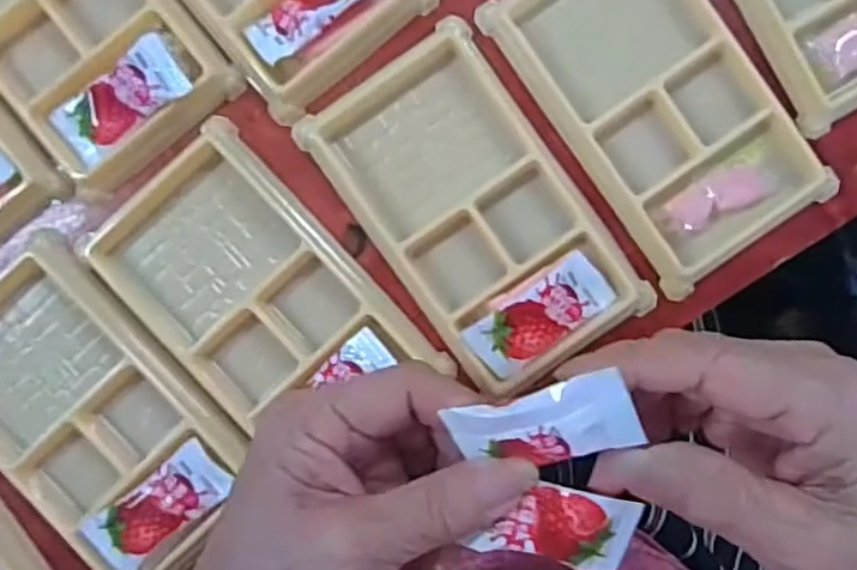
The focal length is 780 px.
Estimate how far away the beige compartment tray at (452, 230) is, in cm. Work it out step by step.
Endpoints: (374, 75), (572, 356)
Physical size ≈ 13.6 cm
Apparent size = sqrt((572 - 374)^2 + (356 - 75)^2) = 344 px
Distance = focal length * physical size / apparent size = 780 * 13.6 / 344 = 30.8 cm
